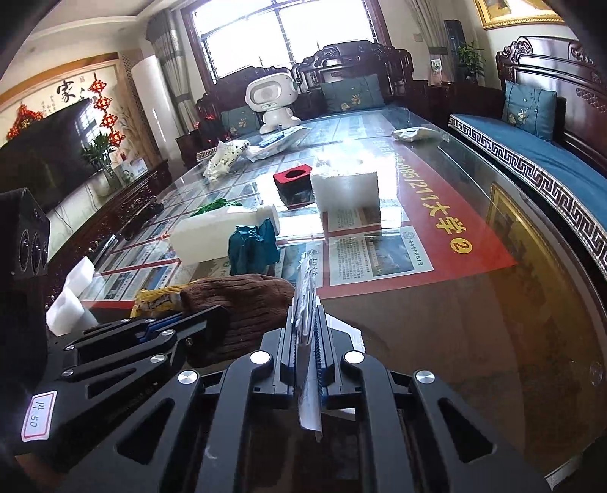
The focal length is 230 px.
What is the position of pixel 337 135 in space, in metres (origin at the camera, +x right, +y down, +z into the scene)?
(0.109, -0.374, 0.658)

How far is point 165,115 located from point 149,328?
275.6 cm

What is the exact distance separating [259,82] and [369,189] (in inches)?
39.77

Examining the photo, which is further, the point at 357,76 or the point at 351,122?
the point at 357,76

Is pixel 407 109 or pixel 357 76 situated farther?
pixel 357 76

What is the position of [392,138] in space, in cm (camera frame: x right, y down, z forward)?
(24.0, -31.1, 53.2)

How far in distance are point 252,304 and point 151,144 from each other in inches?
115.25

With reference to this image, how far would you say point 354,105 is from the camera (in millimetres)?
1681

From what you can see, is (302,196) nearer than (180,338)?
No

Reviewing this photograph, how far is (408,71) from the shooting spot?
4.726 feet

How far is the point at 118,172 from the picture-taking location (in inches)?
66.42

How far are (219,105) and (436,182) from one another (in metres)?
2.484

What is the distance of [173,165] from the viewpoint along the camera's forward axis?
6.708 feet

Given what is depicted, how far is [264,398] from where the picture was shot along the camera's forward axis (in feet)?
0.215

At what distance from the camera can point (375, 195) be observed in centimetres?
27.5

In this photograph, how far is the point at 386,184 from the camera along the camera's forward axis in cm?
33.1

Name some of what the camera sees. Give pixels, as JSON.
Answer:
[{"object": "thin silvery plastic wrapper", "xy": [307, 280]}]

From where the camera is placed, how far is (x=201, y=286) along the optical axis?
0.150 metres
